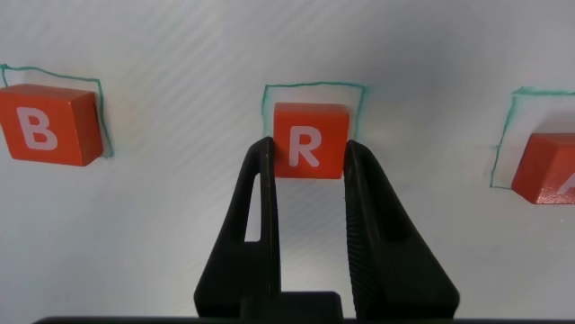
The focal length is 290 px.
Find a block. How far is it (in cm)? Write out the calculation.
Location: (48, 115)
Edges: (47, 161), (54, 87)
Span in the image = √((54 − 47)² + (161 − 87)²) = 74 px
True span ≈ 3.1 cm
Distance from the camera = focal length × true span ÷ span in the image = 290 × 3.1 ÷ 74 = 12.1 cm
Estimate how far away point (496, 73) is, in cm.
11.8
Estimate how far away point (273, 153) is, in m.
0.117
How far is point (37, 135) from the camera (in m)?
0.116
